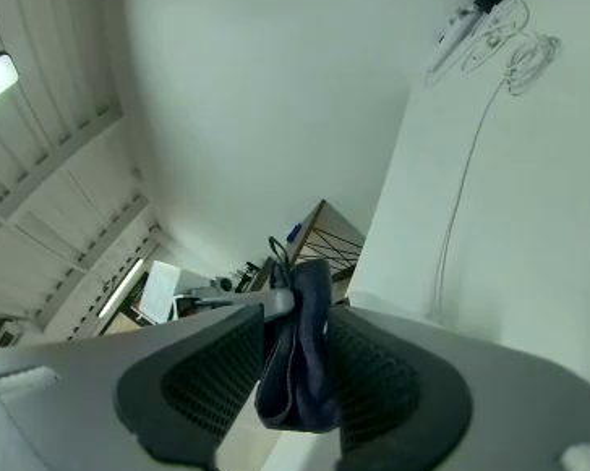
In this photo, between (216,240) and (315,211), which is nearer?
(315,211)

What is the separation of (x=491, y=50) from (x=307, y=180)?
1.227 meters

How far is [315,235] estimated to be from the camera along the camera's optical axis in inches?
70.83

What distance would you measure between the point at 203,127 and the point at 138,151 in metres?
1.324

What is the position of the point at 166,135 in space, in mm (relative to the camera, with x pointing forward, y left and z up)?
(1767, 1076, 793)

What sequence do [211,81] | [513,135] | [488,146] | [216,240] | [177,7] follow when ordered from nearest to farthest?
[513,135]
[488,146]
[177,7]
[211,81]
[216,240]

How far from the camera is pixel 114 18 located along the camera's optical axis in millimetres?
967

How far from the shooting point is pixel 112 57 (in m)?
1.271

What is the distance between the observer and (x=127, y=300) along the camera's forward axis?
14.127 ft

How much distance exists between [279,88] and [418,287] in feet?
3.571

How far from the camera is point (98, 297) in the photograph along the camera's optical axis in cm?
381.3

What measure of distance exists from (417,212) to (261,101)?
107.6cm

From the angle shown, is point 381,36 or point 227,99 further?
point 227,99

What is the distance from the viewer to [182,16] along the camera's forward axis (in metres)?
0.855

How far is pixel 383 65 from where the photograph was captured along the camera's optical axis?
752 millimetres

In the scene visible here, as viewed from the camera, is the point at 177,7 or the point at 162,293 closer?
the point at 162,293

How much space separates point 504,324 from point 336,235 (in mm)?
1616

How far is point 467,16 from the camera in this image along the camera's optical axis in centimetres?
40.9

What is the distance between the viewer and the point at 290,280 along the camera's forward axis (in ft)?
0.725

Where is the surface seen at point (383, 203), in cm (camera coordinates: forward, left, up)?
(51.4, -19.4, 6.8)

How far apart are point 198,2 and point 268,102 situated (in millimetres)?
606

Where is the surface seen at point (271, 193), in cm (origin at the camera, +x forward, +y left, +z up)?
(176.0, 17.3, 30.5)

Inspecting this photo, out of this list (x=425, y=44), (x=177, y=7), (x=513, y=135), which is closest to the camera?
(x=513, y=135)
